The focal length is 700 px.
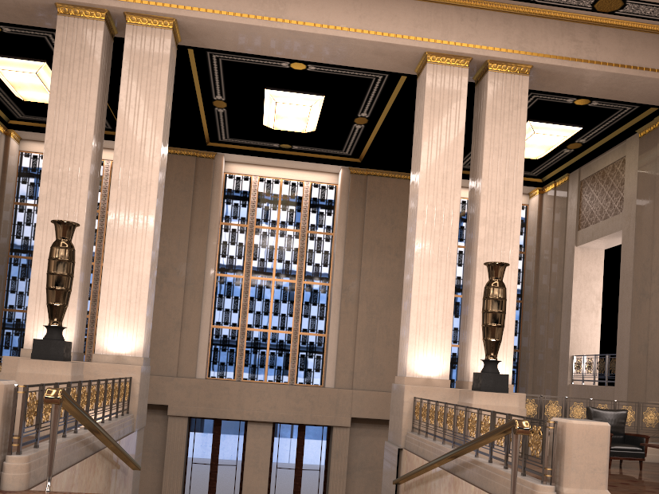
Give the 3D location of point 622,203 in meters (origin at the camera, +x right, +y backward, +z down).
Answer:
(6.13, -14.79, -0.90)

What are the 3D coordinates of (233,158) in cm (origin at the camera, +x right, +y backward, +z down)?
(-244, -1836, -224)

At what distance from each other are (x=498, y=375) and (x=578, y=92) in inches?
234

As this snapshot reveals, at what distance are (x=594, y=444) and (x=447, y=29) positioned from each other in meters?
7.95

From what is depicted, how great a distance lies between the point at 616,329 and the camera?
19160 mm

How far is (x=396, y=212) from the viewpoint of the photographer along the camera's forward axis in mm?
18289

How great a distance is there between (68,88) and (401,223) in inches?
370

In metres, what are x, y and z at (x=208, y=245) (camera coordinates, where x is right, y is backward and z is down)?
(-3.02, -17.68, -0.02)

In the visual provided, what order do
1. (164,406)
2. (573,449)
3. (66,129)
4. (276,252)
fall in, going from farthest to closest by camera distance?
(276,252) > (164,406) > (66,129) > (573,449)

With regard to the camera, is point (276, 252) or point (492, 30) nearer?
point (492, 30)

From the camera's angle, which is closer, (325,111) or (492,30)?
(492,30)

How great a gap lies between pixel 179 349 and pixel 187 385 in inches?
38.4

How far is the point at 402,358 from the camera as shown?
11.3m

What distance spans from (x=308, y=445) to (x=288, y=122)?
25.7 ft

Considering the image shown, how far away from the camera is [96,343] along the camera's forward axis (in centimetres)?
1045

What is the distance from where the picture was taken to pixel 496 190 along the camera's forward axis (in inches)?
456

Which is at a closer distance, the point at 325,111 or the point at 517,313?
the point at 325,111

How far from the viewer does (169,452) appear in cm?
1640

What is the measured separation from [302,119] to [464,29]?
4427 millimetres

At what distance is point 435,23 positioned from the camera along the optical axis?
1174 centimetres

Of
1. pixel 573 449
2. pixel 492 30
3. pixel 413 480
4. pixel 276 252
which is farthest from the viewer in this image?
pixel 276 252

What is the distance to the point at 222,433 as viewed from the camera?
17001mm

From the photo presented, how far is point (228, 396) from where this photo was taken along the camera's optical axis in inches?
658
